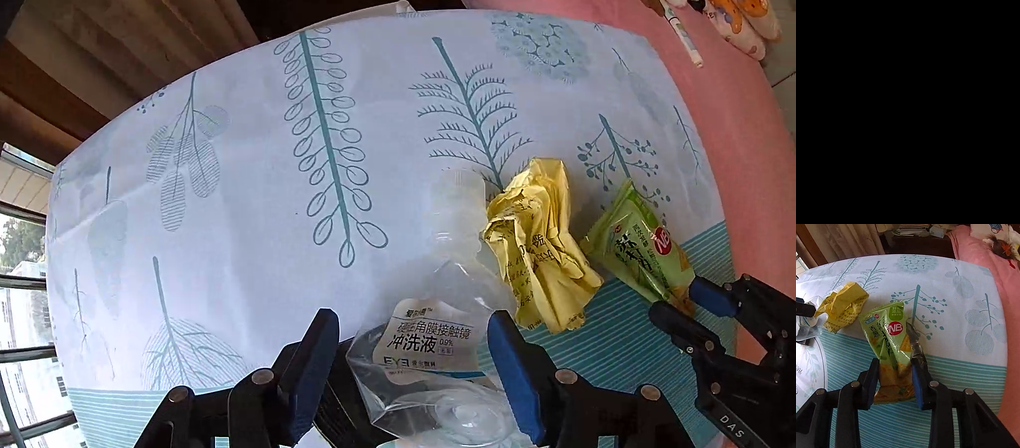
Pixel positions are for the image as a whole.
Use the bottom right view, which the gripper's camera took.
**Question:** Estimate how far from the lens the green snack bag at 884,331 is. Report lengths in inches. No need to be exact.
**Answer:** The depth is 5 inches.

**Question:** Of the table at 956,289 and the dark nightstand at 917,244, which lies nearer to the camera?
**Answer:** Looks like the table.

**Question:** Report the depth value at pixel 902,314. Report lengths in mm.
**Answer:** That's 130 millimeters.

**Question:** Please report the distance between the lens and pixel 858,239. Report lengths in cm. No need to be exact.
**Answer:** About 56 centimeters from the camera.

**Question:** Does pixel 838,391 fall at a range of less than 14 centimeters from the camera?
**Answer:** yes

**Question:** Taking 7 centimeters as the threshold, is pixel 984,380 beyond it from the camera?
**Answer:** yes

